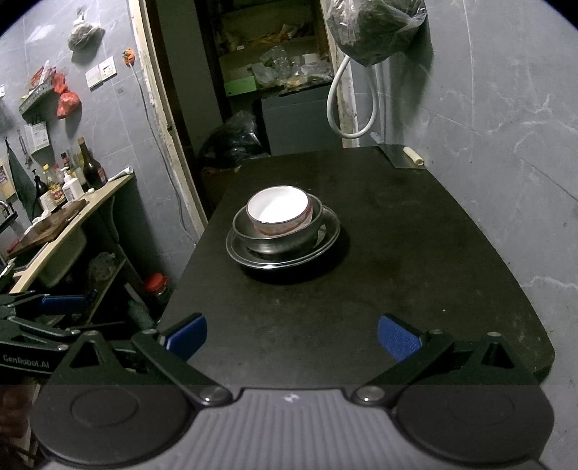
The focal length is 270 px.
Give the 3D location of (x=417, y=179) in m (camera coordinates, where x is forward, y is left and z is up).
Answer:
(0.551, -0.278, 0.160)

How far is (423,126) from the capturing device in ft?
1.76

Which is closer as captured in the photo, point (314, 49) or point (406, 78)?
point (406, 78)

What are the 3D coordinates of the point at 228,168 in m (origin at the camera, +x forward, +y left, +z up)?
(1.893, 0.492, 0.604)

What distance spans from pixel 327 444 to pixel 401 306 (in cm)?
28.8

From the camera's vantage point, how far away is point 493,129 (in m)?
0.29

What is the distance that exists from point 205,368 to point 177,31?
2.06m

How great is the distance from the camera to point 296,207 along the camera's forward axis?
1.184 feet

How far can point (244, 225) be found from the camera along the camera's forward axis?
0.39 metres

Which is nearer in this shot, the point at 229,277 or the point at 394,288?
the point at 394,288

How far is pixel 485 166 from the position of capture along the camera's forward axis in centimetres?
33.0

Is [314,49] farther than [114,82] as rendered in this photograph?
Yes

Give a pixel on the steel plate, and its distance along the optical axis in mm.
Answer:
(282,256), 361 mm

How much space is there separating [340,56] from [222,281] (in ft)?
2.94

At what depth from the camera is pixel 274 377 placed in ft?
0.83

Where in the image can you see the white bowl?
[280,209]

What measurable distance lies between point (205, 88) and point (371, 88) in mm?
1555

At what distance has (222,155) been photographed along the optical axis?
1.85m

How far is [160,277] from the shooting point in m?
1.40
